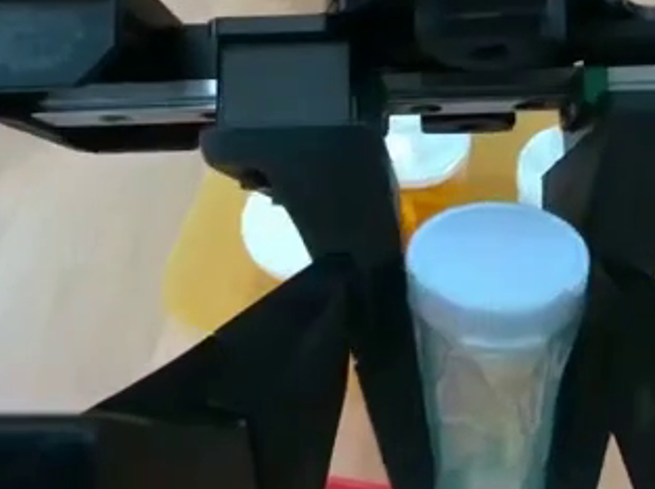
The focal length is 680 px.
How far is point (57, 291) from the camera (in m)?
0.30
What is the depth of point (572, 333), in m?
0.10
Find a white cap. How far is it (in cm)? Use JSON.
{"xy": [499, 255], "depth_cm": 9.7}
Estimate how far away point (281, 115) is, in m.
0.11
